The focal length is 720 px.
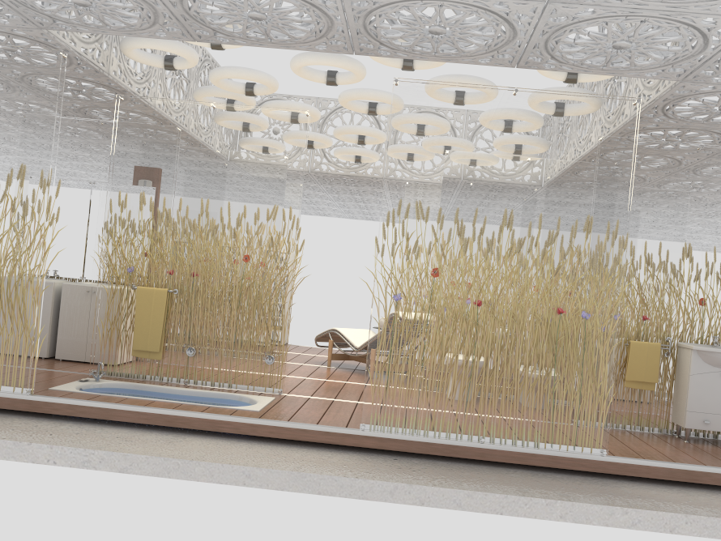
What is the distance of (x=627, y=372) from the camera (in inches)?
245

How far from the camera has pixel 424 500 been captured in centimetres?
453

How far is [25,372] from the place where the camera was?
5.43 meters

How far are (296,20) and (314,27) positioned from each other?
0.50ft

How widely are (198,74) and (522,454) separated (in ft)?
21.9

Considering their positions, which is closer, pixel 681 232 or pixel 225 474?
pixel 225 474

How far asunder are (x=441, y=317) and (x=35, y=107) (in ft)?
11.2

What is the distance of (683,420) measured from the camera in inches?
238

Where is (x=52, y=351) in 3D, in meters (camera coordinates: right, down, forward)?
(-3.19, 0.85, 7.51)

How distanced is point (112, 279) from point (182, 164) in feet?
4.06

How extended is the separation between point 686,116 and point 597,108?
4.91ft

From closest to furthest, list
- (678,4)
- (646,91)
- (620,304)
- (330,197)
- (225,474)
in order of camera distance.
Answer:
1. (678,4)
2. (225,474)
3. (620,304)
4. (646,91)
5. (330,197)

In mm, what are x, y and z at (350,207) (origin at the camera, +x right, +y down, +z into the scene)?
(-226, -1418, 16281)

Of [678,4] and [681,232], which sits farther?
[681,232]

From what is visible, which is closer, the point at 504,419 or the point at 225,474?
the point at 225,474

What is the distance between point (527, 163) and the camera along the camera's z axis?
5213 mm

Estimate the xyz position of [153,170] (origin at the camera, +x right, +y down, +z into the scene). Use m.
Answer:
(-1.91, -0.92, 6.68)

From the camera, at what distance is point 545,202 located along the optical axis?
520 centimetres

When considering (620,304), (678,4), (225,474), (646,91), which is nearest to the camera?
(678,4)

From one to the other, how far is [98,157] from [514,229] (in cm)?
499

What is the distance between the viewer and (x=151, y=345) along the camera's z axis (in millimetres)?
6553

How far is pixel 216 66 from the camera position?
33.7ft

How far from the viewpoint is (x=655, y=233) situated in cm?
636
